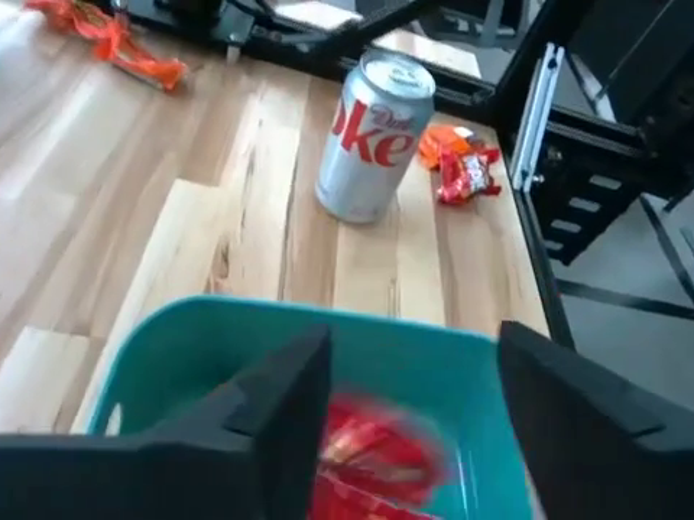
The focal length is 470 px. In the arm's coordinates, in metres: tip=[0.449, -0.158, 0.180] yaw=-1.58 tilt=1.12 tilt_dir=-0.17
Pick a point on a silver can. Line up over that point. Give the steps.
Silver can: at (373, 140)
Where the gripper would land: below the picture
Error right in the picture ≈ 0.013 m
Error up in the picture ≈ 0.223 m
Picture right, in the arm's axes = (cos(yaw), sin(yaw)) = (cos(-1.58), sin(-1.58)) = (-0.009, -1.000)
Picture up, in the arm's axes = (-sin(yaw), cos(yaw)) = (1.000, -0.009)
Move = error right · picture right + error up · picture up = 0.013 · (-0.009, -1.000) + 0.223 · (1.000, -0.009) = (0.223, -0.015) m
Target = tip + move = (0.449, -0.158) + (0.223, -0.015) = (0.672, -0.173) m
Distance to move = √(0.223² + (-0.015)²) = 0.224 m
Lined up before the move (within 0.02 m)? 0.224 ≥ 0.02, so no
